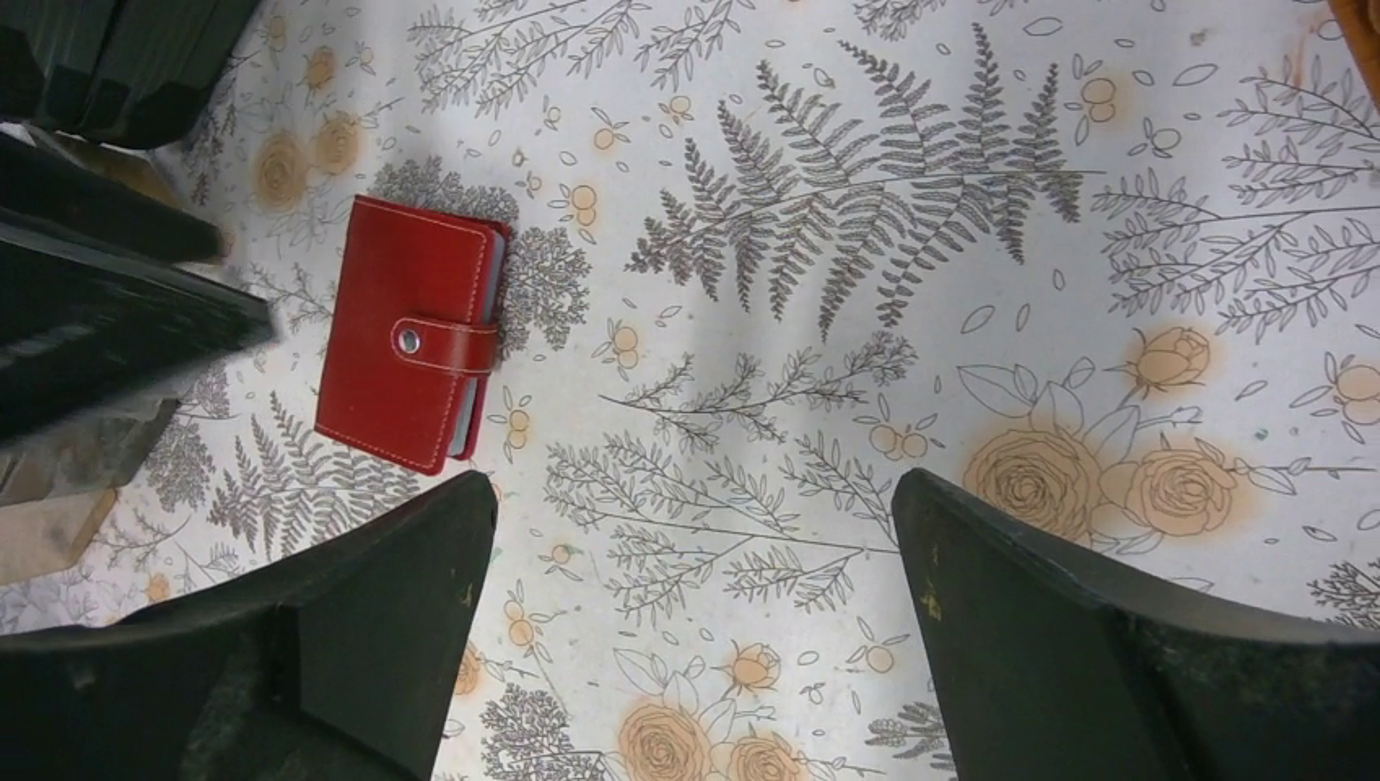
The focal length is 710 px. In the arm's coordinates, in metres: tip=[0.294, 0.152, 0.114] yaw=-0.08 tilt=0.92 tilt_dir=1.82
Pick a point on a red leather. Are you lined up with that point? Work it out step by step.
Red leather: pixel (419, 253)
Spot straight below the gripper: (817, 443)
Error right in the picture ≈ -0.158 m
Error up in the picture ≈ 0.076 m
Picture right, in the arm's axes = (cos(yaw), sin(yaw)) = (cos(-0.08), sin(-0.08)) = (0.997, -0.080)
Picture up, in the arm's axes = (-sin(yaw), cos(yaw)) = (0.080, 0.997)
Move = error right × picture right + error up × picture up = -0.158 × (0.997, -0.080) + 0.076 × (0.080, 0.997) = (-0.151, 0.088) m
Target = tip + move = (0.294, 0.152) + (-0.151, 0.088) = (0.143, 0.240) m
Distance to move = √((-0.151)² + 0.088²) = 0.175 m
Lined up (within 0.02 m)? 0.175 ≥ 0.02, so no
